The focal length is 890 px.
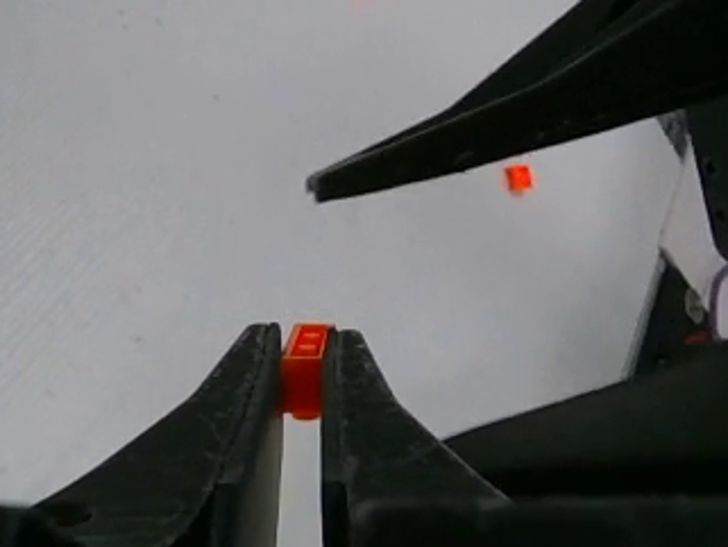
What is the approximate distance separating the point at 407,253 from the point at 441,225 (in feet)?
0.120

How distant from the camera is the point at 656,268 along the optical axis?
710mm

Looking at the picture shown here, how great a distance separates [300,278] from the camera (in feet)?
1.427

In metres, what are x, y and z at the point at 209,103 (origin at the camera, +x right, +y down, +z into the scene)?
(-0.073, -0.080, 0.414)

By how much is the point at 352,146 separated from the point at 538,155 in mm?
185

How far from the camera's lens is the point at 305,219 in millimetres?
445

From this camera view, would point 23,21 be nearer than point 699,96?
No

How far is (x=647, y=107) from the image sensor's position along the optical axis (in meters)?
0.123

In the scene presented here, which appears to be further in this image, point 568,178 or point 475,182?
point 568,178

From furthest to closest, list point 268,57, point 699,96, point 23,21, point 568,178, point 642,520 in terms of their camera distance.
point 568,178, point 268,57, point 23,21, point 699,96, point 642,520

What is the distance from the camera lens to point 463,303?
52.5 centimetres

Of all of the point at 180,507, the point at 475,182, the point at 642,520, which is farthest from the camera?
the point at 475,182

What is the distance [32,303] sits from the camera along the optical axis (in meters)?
0.335

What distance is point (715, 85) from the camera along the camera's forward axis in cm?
12.0

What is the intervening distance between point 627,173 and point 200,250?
42.4cm

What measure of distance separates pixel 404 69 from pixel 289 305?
179 millimetres

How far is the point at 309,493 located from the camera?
0.416 meters

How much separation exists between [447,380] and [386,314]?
0.189ft

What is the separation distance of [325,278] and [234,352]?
0.320 meters

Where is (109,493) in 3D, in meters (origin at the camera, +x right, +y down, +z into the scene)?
(-0.023, 0.020, 0.079)

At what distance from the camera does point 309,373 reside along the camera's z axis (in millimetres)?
136

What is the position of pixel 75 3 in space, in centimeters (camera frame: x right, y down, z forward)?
(-12.3, -11.5, 37.1)

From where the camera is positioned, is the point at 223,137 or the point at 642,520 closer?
the point at 642,520
